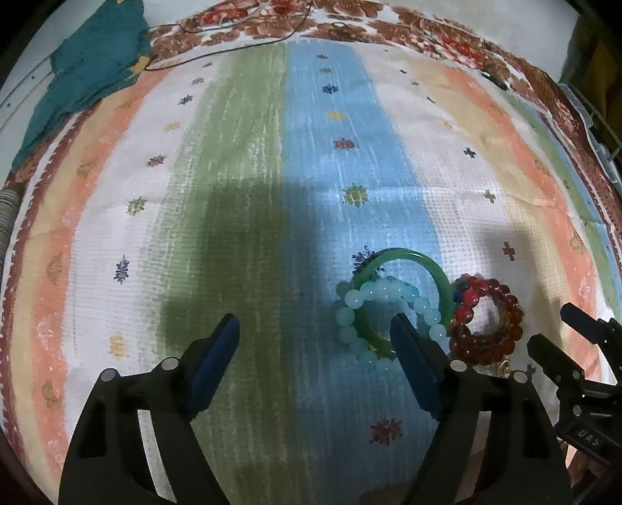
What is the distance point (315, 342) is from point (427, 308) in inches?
3.13

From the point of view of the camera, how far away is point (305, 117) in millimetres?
217

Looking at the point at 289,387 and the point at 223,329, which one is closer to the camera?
the point at 223,329

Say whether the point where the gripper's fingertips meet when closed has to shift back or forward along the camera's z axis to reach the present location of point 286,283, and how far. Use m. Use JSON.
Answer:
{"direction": "forward", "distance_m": 0.022}

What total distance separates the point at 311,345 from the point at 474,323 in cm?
12.2

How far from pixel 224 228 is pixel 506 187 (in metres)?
0.290

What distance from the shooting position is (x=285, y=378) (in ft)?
0.420

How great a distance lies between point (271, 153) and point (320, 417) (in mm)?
206

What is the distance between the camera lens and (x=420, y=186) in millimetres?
187

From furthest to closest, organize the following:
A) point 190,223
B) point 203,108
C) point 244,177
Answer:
point 203,108
point 244,177
point 190,223

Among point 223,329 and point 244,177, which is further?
point 244,177

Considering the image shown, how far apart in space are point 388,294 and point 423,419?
0.092 meters

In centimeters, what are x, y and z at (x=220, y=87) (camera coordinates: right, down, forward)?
(-12.6, -22.4, 24.0)

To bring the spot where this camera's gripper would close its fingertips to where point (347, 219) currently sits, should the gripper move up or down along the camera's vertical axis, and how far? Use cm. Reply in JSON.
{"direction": "up", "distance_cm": 6.2}

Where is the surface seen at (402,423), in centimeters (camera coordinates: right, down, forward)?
(5.7, 10.9, 12.0)

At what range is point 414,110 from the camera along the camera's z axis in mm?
237

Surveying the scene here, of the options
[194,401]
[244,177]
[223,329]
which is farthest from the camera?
[244,177]

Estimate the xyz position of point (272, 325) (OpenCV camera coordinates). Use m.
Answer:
(-0.026, 0.042, 0.141)

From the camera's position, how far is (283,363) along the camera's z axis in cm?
13.2

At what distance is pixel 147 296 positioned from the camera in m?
0.137

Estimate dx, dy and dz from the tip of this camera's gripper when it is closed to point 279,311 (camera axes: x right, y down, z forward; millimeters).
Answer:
(-22, -1, 14)

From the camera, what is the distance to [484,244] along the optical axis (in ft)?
0.554

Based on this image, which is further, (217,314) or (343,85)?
(343,85)

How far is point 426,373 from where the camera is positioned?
0.239 ft

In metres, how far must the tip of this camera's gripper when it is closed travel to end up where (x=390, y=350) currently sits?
0.055

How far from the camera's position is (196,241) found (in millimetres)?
157

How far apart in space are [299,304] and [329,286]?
0.90 inches
